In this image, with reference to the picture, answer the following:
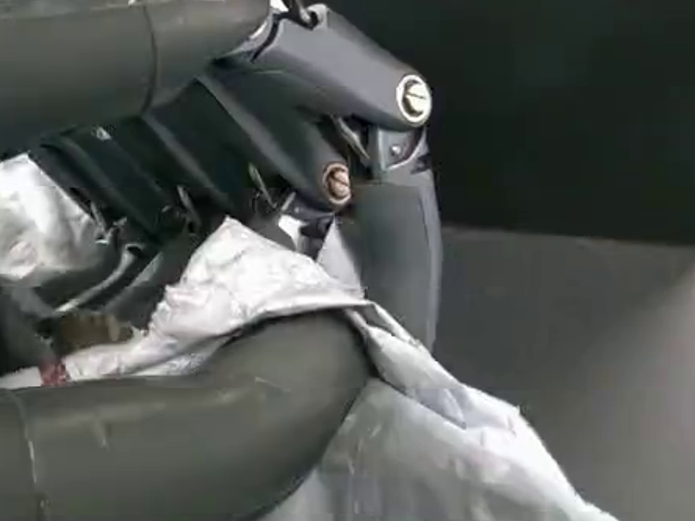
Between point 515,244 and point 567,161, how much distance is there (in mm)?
33

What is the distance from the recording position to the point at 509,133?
0.213 metres

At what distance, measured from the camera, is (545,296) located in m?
0.206

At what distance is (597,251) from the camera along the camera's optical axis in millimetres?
221

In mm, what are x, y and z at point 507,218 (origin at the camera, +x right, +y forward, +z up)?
(54, 227, 14)

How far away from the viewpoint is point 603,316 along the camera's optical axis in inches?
7.72

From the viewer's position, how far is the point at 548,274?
0.713ft

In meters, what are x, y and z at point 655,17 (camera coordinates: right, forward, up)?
(0.085, 0.184, 0.067)

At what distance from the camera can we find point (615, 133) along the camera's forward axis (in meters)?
0.203

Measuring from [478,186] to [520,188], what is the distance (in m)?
0.014

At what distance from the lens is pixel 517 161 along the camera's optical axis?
21.7 cm

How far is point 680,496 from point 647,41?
0.396 ft

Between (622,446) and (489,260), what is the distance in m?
0.083

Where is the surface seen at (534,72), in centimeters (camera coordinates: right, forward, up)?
(5.6, 20.1, 5.6)

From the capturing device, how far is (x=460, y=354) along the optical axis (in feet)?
0.611

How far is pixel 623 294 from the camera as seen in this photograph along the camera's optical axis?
20.4cm
